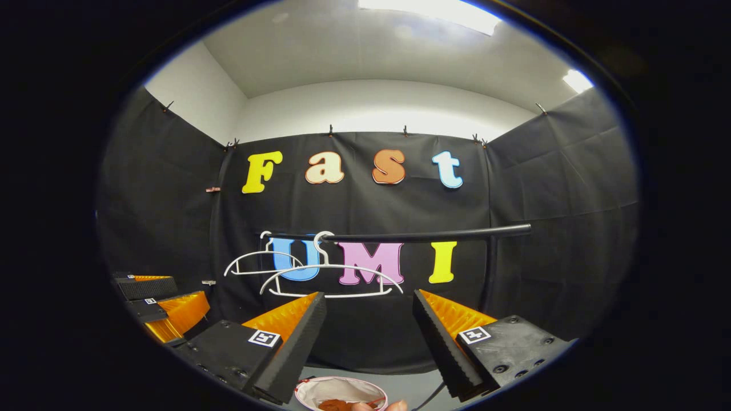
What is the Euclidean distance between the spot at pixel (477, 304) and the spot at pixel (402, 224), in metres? around 0.842 metres
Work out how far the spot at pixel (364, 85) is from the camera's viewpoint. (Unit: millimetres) around 1768 millimetres
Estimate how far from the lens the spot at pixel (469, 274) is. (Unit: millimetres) around 963 millimetres
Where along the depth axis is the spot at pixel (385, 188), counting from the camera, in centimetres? around 107.4 centimetres
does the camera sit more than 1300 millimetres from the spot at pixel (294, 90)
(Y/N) Y
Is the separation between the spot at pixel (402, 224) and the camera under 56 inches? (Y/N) Y
